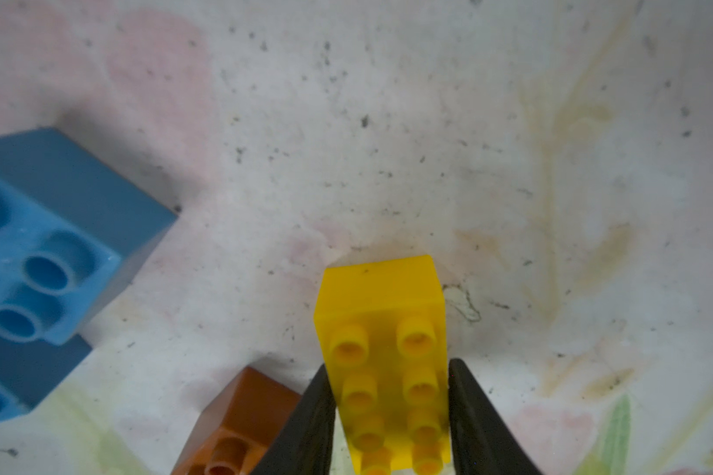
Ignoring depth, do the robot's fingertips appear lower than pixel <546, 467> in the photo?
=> no
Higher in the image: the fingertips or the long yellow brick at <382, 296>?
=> the long yellow brick at <382, 296>
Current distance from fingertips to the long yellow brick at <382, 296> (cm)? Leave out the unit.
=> 4
